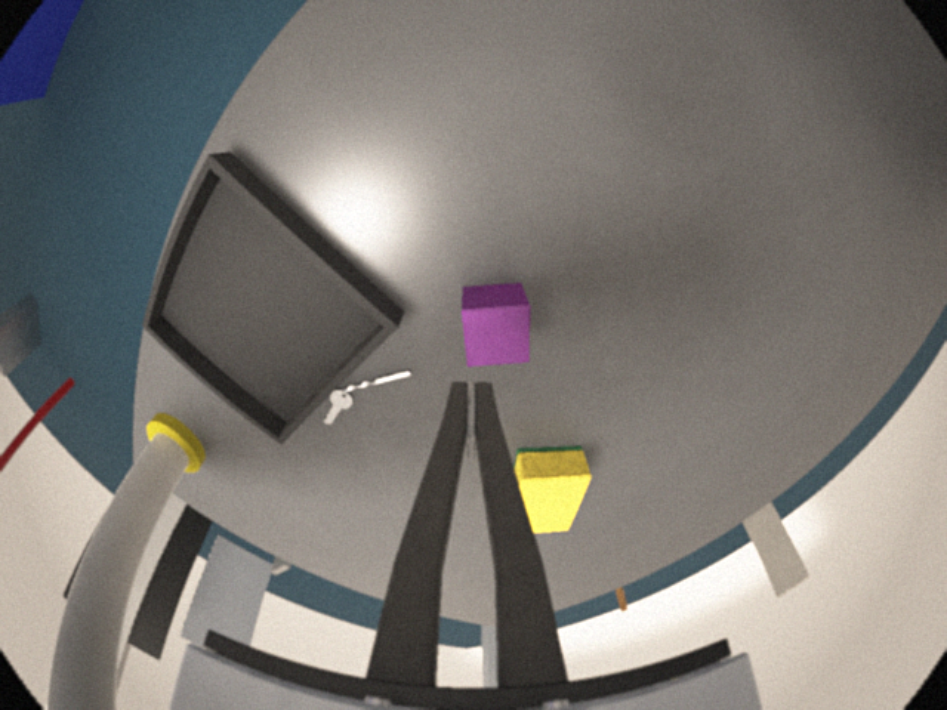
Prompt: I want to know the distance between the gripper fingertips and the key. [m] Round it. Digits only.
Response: 0.18

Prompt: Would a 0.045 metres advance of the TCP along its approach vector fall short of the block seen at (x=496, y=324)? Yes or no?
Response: Yes

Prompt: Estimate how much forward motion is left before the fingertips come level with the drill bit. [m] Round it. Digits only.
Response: 0.10

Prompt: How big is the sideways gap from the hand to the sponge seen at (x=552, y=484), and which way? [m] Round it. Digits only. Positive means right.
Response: +0.07

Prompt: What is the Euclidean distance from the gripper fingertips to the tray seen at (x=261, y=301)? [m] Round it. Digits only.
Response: 0.19

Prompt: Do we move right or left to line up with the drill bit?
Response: left

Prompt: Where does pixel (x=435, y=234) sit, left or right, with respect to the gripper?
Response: left

